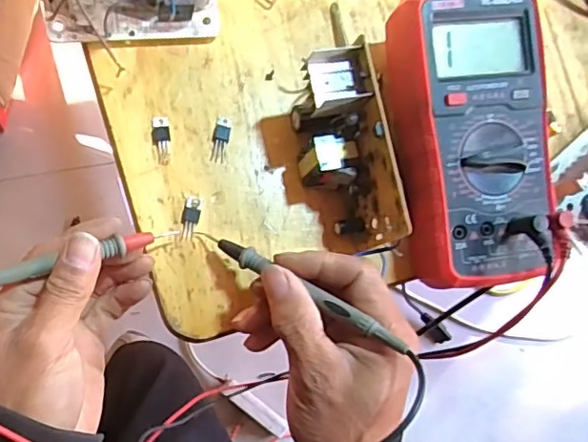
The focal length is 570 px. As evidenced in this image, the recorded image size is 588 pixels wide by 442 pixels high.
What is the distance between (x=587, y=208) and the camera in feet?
1.41

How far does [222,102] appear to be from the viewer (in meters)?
0.38

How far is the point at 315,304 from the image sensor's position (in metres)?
0.31

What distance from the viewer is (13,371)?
26.5 centimetres

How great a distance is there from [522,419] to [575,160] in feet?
2.40

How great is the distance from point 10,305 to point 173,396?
371 millimetres

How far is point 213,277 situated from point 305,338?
84mm

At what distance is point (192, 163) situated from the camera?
14.54 inches

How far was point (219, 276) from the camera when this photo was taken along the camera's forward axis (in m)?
0.36

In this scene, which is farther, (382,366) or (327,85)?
(327,85)

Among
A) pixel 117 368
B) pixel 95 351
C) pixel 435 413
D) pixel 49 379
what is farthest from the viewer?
pixel 435 413

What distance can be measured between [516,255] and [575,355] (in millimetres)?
782

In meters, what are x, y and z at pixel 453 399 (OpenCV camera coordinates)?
(0.266, 0.307, 0.980)

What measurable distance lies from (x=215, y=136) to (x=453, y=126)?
0.15 metres

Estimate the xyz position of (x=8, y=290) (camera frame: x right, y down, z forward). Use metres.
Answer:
(-0.161, 0.039, 0.297)

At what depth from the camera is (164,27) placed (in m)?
0.38

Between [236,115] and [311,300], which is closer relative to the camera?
[311,300]

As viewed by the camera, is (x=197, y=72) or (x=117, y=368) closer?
(x=197, y=72)

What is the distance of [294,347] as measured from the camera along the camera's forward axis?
0.30m

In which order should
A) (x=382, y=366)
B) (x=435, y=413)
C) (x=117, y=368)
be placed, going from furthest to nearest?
(x=435, y=413) → (x=117, y=368) → (x=382, y=366)

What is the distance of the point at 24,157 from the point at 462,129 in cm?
73.0

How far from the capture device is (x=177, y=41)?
383 mm

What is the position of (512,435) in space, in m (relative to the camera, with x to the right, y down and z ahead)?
(0.373, 0.376, 1.002)
